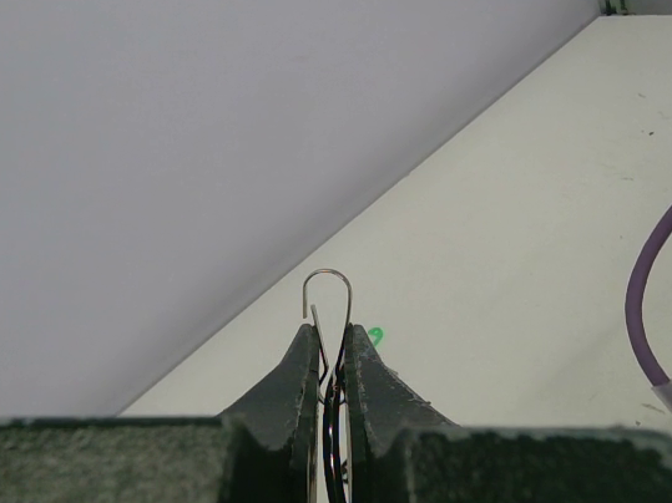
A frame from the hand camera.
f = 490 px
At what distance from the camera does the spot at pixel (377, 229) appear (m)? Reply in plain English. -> The spot at pixel (377, 229) appears at a camera distance of 0.686 m.
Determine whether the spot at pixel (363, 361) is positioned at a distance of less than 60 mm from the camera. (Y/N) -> N
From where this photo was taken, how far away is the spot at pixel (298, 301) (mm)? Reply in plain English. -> The spot at pixel (298, 301) has a depth from the camera of 664 mm.
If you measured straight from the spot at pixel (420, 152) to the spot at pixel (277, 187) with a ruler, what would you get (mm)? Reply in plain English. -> Going straight from the spot at pixel (420, 152) to the spot at pixel (277, 187) covers 232 mm.
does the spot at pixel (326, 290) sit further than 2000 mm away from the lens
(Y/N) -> N
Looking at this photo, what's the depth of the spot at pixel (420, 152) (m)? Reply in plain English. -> The spot at pixel (420, 152) lies at roughly 0.763 m from the camera.
